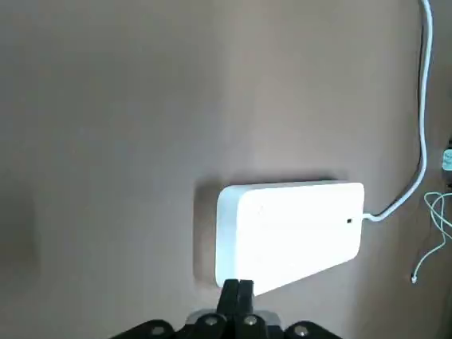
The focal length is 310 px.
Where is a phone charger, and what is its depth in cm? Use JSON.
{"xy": [282, 233], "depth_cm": 26.2}
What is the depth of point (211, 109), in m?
0.23
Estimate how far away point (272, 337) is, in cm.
10.6
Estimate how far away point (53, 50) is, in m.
0.16
